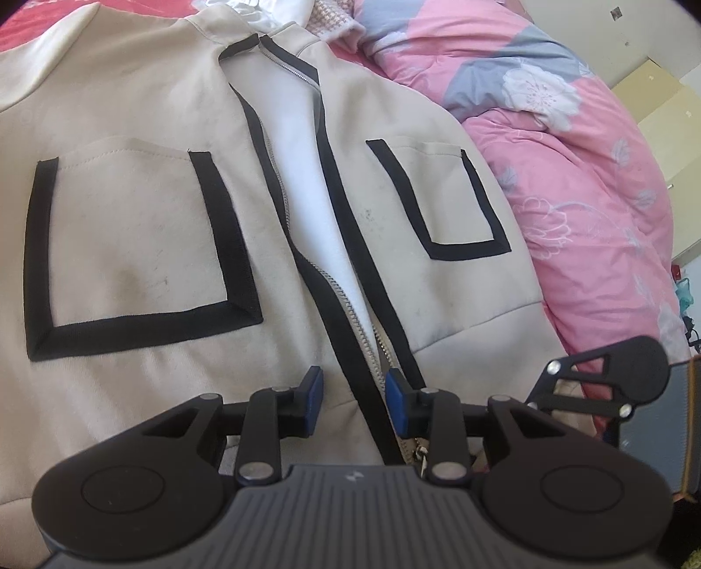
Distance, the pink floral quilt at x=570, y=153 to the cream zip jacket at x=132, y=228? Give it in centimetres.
53.7 centimetres.
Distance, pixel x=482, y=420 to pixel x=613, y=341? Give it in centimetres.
38.6 centimetres.
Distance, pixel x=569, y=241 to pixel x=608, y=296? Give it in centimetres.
9.1 centimetres.
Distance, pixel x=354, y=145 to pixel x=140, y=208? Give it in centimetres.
17.1 centimetres.
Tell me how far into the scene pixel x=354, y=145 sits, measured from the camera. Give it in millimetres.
246 millimetres.
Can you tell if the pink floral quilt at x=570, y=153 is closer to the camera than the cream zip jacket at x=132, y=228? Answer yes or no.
No.
